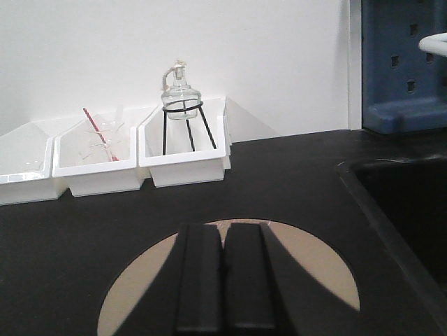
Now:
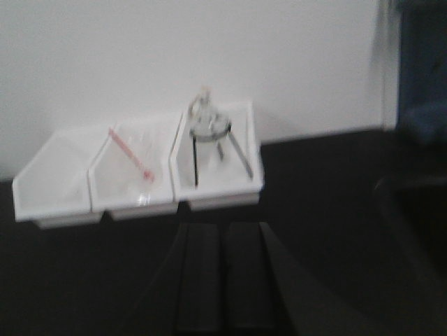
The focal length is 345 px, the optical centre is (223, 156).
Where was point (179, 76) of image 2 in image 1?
[157, 67]
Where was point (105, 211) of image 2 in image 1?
[66, 186]
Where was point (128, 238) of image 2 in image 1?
[86, 206]
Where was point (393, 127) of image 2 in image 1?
[359, 127]
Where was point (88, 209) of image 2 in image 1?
[47, 176]
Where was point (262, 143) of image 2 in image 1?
[233, 141]
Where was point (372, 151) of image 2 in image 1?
[338, 142]
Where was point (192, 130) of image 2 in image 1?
[164, 105]
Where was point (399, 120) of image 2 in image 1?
[363, 118]
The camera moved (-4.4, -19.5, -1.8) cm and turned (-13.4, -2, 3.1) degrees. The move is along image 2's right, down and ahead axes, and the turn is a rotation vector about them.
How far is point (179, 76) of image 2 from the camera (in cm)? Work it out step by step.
Same point in image 1: (157, 67)
Lens distortion: small
Corrected for the turn = (157, 67) rotated by (13.4, 2, -3.1) degrees = (156, -22)
Disparity in y = -22 − 76 = -98 px
Pixels from centre = -22 − 156 = -178 px
Depth = (focal length × move down − pixels from centre × move ahead) ÷ disparity = (345 × (-19.5) − (-178) × (-1.8)) ÷ (-98) = (-6727.5 − 320.4) ÷ (-98) = -7047.9 ÷ (-98) = 71.9 cm
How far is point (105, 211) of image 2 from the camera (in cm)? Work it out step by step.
Same point in image 1: (66, 186)
Lens distortion: small
Corrected for the turn = (66, 186) rotated by (13.4, 2, -3.1) degrees = (79, 113)
Disparity in y = 113 − 211 = -98 px
Pixels from centre = 113 − 156 = -43 px
Depth = (focal length × move down − pixels from centre × move ahead) ÷ disparity = (345 × (-19.5) − (-43) × (-1.8)) ÷ (-98) = (-6727.5 − 77.4) ÷ (-98) = -6804.9 ÷ (-98) = 69.4 cm
